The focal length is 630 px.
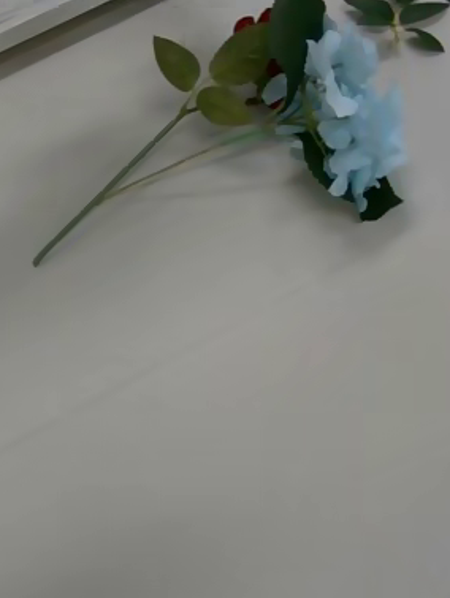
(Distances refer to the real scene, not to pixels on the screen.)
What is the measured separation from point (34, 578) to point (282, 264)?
0.304 meters

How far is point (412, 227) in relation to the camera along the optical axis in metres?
0.523

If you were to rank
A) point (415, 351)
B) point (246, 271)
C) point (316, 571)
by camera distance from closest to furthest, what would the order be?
1. point (316, 571)
2. point (415, 351)
3. point (246, 271)

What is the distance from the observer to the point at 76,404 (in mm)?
490

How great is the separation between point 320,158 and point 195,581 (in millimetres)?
347

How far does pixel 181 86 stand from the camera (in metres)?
0.637

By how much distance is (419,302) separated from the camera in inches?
19.11

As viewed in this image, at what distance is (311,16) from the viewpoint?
0.514m

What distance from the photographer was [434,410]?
44.0 cm

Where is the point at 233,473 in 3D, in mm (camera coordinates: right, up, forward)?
(6, -125, 440)

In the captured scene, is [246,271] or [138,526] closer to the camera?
[138,526]

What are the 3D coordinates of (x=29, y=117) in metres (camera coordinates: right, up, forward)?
(-0.213, 0.197, 0.681)

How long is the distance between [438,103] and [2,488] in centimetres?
51.0

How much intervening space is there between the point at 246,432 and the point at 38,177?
1.138 ft

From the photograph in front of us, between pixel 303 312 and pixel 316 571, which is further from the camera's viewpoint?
pixel 303 312

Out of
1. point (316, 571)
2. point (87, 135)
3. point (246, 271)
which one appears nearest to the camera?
point (316, 571)

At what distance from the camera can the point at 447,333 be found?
46.8 centimetres

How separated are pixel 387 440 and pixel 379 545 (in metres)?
0.071

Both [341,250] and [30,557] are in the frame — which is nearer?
[30,557]

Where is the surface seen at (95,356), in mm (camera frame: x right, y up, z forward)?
(-105, -47, 509)

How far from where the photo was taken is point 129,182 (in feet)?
1.985

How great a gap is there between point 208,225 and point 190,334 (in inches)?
4.37

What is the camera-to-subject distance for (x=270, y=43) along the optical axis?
537mm
